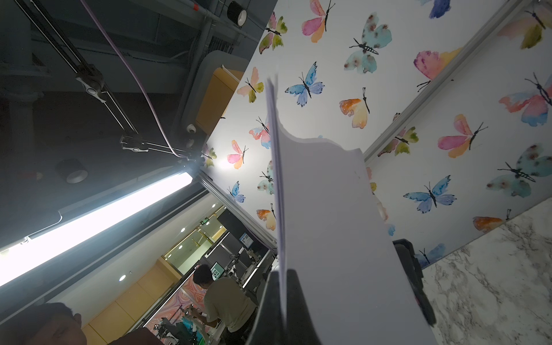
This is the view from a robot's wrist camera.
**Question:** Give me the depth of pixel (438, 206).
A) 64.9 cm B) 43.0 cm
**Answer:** A

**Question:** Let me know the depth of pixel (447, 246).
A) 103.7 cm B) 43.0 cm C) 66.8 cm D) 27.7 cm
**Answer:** C

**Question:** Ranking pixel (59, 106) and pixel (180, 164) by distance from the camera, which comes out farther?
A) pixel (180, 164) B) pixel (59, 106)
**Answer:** B

